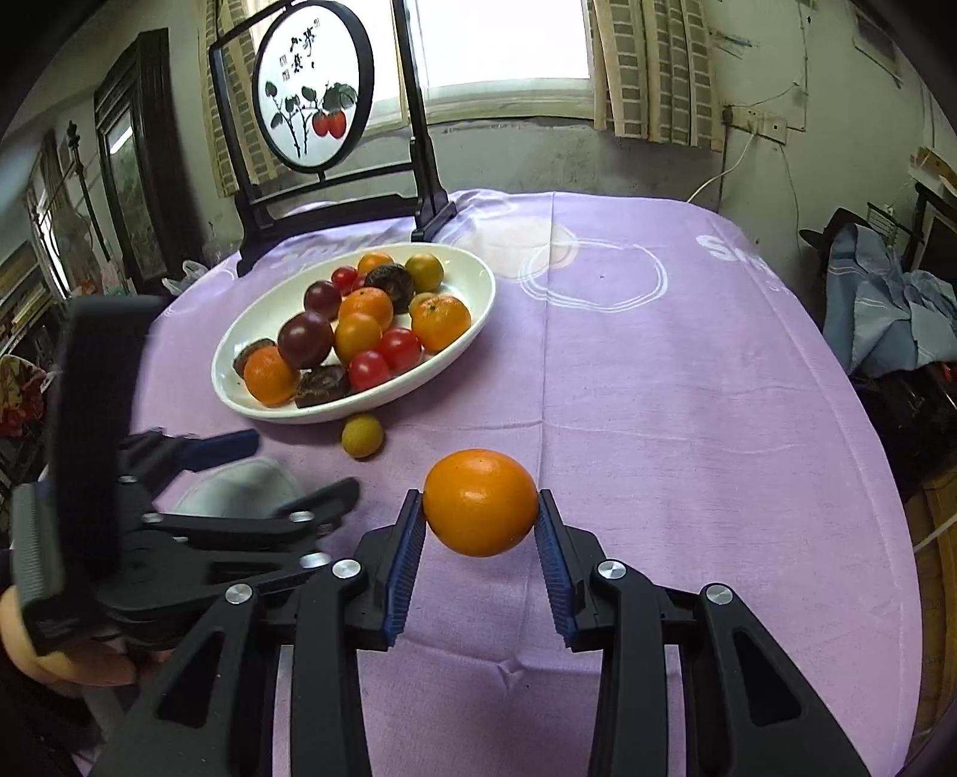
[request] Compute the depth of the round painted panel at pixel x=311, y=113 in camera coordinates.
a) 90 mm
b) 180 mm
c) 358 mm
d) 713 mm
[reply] c
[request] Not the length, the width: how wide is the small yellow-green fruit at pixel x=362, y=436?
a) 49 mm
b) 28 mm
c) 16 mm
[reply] b
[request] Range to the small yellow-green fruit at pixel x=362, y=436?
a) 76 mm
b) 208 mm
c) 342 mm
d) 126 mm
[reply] b
